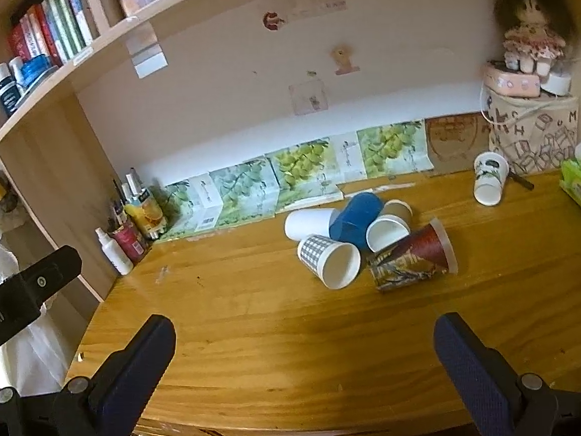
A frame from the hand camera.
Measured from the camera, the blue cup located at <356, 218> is 48.4 cm away.
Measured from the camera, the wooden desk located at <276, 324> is 43.5 cm away.
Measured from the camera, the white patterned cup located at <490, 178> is 46.7 cm away.
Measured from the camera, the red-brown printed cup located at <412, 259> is 38.0 cm away.
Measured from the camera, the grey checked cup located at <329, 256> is 42.4 cm away.
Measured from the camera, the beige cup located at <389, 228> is 44.9 cm away.
